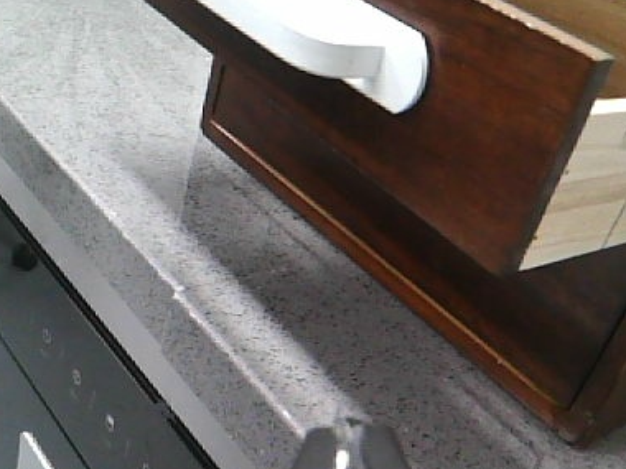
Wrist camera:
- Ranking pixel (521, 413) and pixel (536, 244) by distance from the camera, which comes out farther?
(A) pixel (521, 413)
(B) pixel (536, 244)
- (A) pixel (521, 413)
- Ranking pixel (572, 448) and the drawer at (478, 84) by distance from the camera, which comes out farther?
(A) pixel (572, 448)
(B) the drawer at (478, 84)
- (A) pixel (572, 448)
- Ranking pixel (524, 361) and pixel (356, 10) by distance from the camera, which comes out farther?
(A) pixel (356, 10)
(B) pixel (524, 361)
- (B) pixel (524, 361)
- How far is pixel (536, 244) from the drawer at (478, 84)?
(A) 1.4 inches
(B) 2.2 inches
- (B) 2.2 inches
